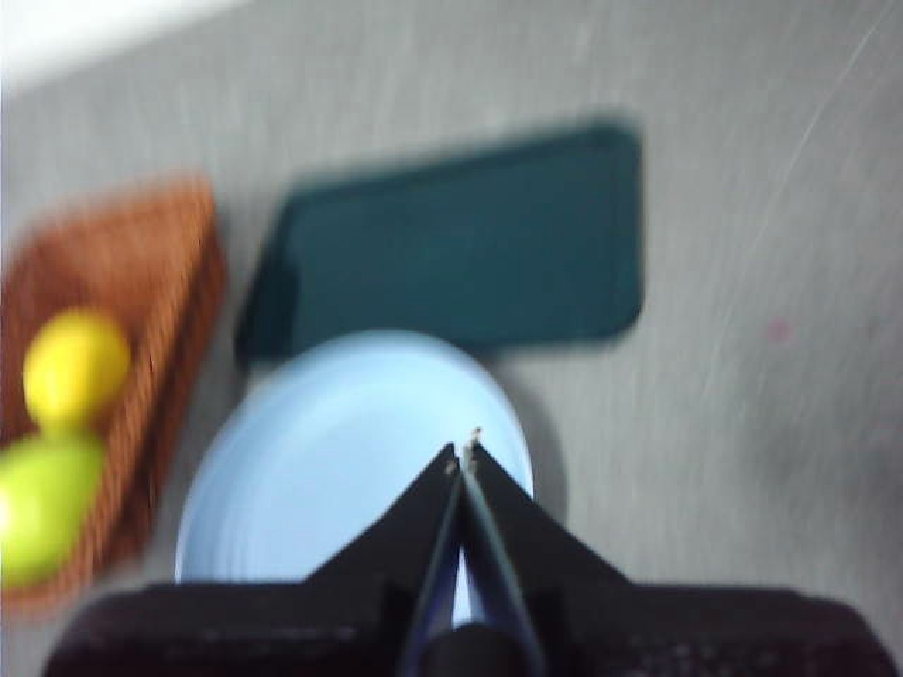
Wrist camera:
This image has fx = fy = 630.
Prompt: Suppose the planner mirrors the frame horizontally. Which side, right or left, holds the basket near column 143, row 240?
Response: right

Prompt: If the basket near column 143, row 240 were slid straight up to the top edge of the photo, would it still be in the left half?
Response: yes

